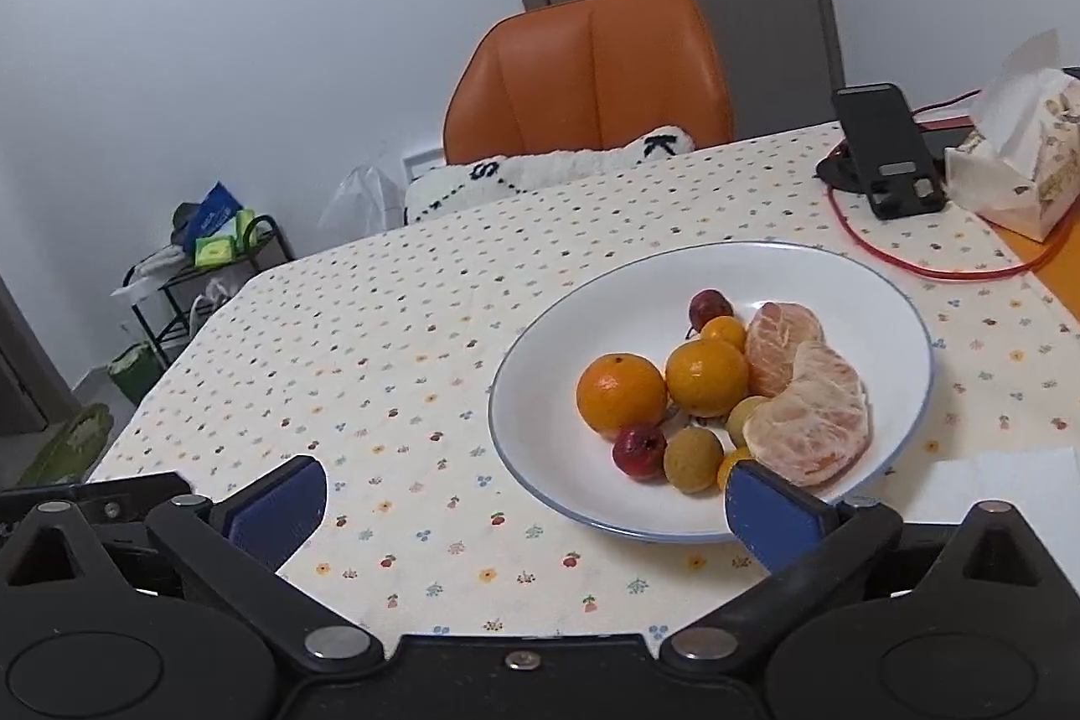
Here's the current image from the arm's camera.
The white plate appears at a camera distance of 337 mm.
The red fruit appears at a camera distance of 258 mm.
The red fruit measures 22 mm across.
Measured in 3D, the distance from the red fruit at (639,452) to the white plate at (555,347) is 94 mm.
